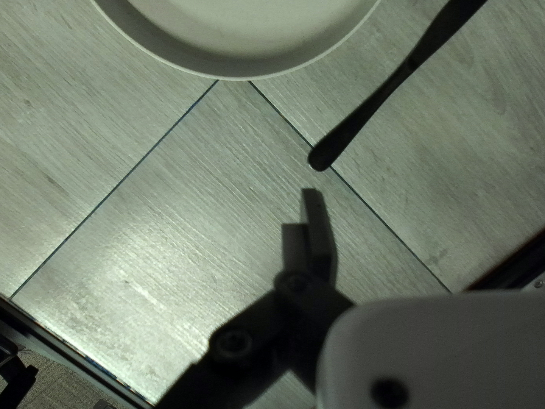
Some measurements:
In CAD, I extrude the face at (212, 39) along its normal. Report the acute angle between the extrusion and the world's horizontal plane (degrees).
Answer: roughly 87 degrees
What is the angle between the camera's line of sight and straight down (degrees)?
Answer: roughly 19 degrees
